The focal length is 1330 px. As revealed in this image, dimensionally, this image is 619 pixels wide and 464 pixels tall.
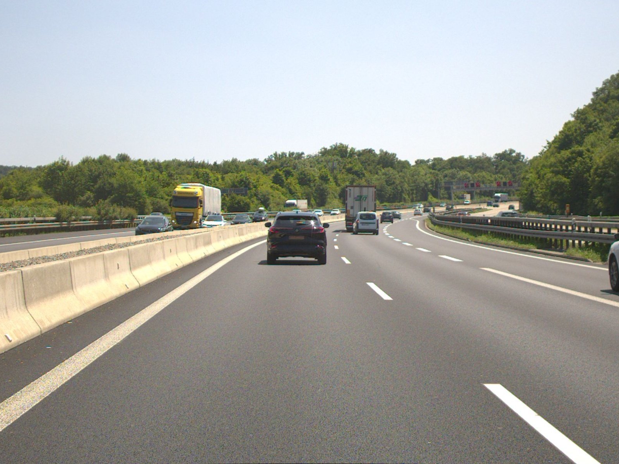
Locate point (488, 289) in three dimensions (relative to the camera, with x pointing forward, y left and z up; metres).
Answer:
(27.51, -3.72, -1.18)

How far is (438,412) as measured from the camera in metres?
10.5

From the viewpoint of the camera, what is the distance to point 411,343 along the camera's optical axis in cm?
1577

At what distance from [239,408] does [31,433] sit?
5.99 feet

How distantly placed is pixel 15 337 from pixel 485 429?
6.56 meters

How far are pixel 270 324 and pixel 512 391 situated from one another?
6.98 meters

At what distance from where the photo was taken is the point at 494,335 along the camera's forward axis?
17.0 meters

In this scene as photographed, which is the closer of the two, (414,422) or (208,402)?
(414,422)

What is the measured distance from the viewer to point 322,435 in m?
9.16

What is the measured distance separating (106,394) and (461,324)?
834 cm

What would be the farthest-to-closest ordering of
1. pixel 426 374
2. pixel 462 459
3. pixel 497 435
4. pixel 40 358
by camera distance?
1. pixel 40 358
2. pixel 426 374
3. pixel 497 435
4. pixel 462 459

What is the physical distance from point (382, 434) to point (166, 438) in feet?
4.83

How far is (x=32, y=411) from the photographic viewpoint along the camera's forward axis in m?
10.2

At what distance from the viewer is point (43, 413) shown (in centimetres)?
1007

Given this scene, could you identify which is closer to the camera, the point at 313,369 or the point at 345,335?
the point at 313,369

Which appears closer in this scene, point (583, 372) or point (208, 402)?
point (208, 402)

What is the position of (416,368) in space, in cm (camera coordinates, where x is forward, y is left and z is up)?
(1338, -108, -137)

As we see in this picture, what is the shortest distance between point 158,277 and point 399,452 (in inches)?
806

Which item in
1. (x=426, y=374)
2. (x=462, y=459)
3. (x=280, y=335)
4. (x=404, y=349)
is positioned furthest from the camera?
(x=280, y=335)

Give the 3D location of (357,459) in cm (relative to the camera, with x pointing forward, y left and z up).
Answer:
(825, -30, -141)

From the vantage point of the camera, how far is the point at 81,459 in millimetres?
8250

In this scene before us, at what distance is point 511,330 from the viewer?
1769 cm

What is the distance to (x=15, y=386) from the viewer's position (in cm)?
1164
